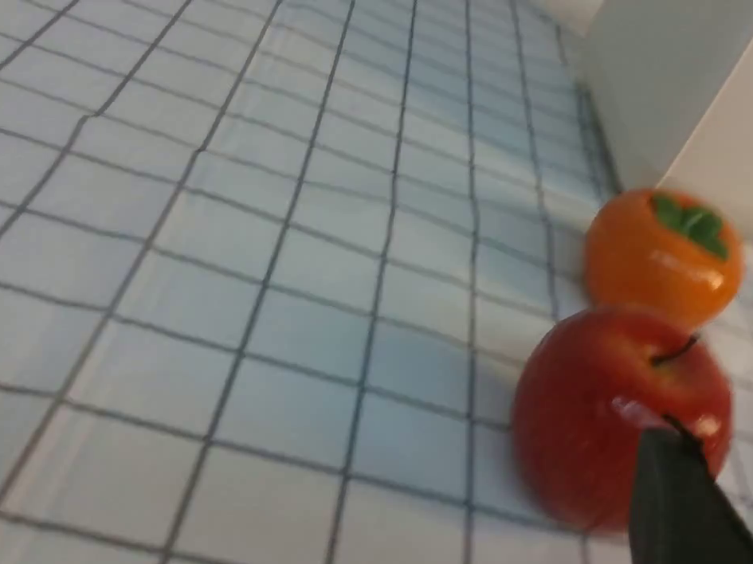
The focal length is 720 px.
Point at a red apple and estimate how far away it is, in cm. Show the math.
Pixel: (618, 367)
Edge pixels: (519, 468), (710, 356)
Apparent size = √((710 − 519)² + (468 − 356)²) = 221 px
Real size ≈ 8.1 cm
Depth = focal length × real size ÷ apparent size = 720 × 8.1 ÷ 221 = 26.4 cm
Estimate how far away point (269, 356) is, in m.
0.274
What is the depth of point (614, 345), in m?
0.248
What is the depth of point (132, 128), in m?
0.342
